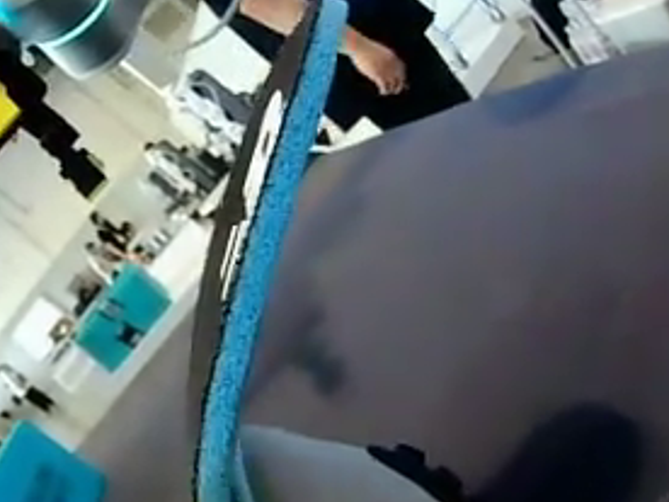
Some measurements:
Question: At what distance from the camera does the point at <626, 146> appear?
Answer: about 28.2 cm

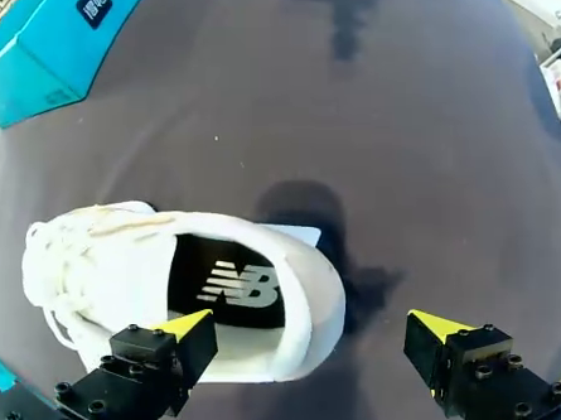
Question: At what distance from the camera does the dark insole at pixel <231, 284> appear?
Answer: about 16.4 cm

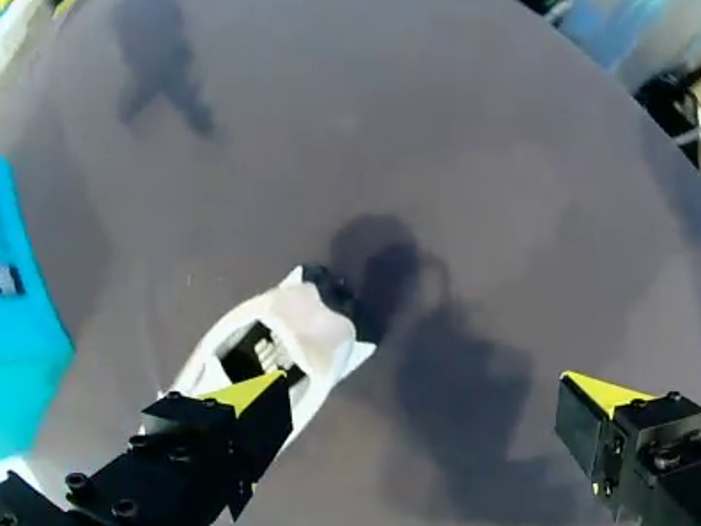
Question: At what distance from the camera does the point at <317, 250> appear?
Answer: about 32.4 cm

